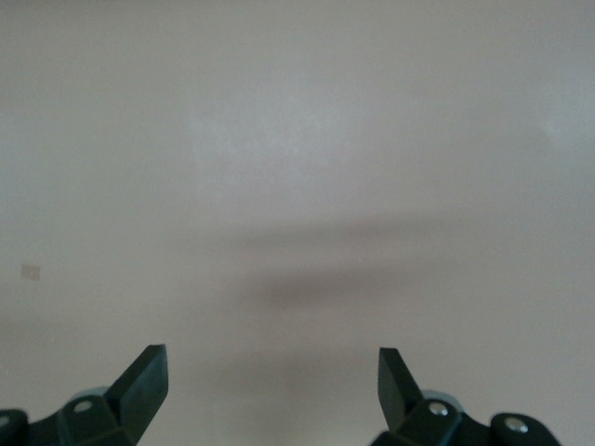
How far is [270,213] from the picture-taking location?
0.560 meters

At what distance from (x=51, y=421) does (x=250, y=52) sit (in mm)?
525

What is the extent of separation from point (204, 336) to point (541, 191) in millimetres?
583

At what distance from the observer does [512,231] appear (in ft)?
1.856

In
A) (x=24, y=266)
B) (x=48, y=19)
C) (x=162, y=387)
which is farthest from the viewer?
(x=24, y=266)

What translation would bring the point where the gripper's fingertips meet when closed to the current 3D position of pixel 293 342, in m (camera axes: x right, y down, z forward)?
(0.000, 0.134, 0.425)

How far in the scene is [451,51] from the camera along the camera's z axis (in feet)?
1.737

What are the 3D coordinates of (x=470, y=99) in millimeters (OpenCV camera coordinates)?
(258, -188, 539)

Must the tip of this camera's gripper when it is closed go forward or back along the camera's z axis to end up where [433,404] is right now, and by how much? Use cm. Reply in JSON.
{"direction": "back", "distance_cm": 6.1}

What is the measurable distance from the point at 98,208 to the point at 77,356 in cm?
24.9

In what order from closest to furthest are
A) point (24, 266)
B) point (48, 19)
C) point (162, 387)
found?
point (162, 387)
point (48, 19)
point (24, 266)

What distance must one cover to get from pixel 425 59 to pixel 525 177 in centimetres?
24.0

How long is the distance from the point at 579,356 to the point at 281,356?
49.2 centimetres

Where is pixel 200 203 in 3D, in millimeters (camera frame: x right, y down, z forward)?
(-154, -32, 556)

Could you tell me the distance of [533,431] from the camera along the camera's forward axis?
0.092 m

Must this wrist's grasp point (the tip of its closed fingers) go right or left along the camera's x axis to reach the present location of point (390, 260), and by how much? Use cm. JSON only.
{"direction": "right", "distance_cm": 15.5}

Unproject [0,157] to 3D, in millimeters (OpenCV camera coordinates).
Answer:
(-457, -102, 545)

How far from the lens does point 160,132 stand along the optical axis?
541 mm

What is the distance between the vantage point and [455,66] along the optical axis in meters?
0.532

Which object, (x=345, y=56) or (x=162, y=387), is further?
(x=345, y=56)

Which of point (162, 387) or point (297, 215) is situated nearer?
point (162, 387)

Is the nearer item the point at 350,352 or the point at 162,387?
the point at 162,387

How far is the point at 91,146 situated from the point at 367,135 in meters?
0.420

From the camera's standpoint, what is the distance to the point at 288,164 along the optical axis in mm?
549

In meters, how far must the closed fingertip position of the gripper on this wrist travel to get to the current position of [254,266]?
0.411

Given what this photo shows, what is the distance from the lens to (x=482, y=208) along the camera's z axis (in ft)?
1.841

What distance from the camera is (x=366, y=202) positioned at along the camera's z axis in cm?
55.8
